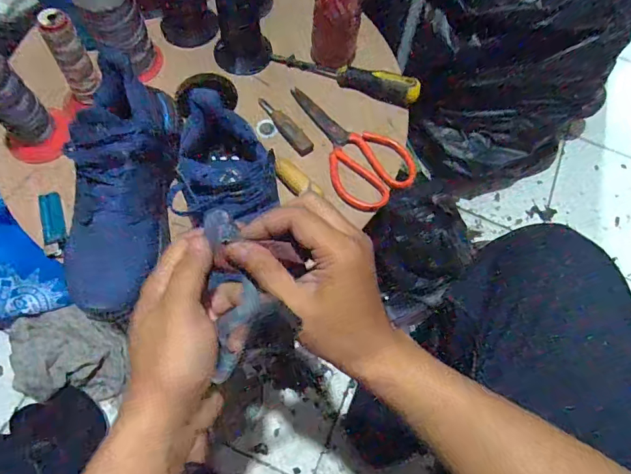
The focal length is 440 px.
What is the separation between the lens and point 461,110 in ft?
2.67

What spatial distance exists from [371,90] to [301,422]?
55.6 cm

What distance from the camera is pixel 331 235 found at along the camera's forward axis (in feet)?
0.98

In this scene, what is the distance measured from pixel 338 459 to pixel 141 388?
0.58 metres

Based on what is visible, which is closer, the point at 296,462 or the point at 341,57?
the point at 341,57

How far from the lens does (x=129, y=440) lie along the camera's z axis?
26.2 centimetres

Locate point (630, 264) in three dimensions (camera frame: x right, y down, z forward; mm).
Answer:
(650, 57, 914)

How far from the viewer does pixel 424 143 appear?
0.87 metres

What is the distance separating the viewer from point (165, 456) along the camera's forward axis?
0.27 meters

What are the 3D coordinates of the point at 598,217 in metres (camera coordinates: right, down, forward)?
(0.608, -0.043, 0.951)

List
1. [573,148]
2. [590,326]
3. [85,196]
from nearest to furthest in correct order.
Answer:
[590,326] < [85,196] < [573,148]

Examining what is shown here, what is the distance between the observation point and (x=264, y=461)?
29.01 inches

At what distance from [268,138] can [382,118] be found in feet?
0.50

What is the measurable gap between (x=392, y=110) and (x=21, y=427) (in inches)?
30.32

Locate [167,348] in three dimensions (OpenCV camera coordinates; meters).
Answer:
(-0.088, 0.066, 0.263)

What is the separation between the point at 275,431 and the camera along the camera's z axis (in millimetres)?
757

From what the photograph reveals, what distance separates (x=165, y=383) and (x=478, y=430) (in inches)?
8.30

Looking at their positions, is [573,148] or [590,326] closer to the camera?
[590,326]

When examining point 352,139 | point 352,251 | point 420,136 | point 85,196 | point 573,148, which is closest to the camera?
point 352,251

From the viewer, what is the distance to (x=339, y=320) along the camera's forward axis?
0.31m

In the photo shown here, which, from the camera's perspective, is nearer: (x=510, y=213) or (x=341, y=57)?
(x=341, y=57)

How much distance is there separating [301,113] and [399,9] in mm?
284

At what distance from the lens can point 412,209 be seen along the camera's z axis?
772mm
